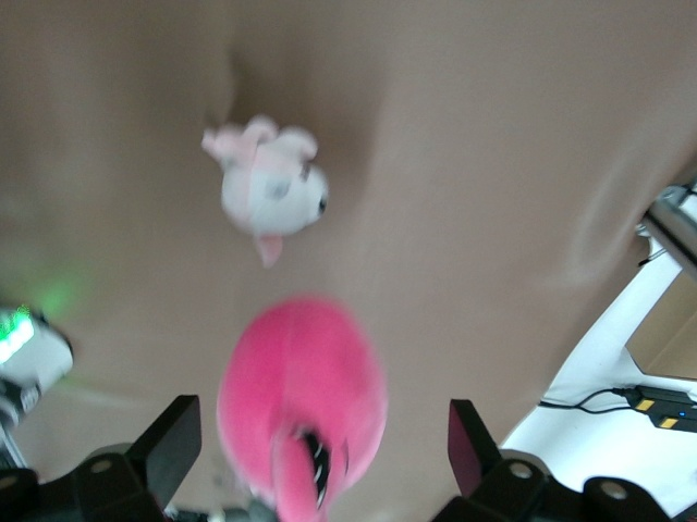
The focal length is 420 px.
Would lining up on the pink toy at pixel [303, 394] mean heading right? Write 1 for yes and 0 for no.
0
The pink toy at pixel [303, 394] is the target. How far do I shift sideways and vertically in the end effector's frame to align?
left 2.3 cm and down 3.6 cm
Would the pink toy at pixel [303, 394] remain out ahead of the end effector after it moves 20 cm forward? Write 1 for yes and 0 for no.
0
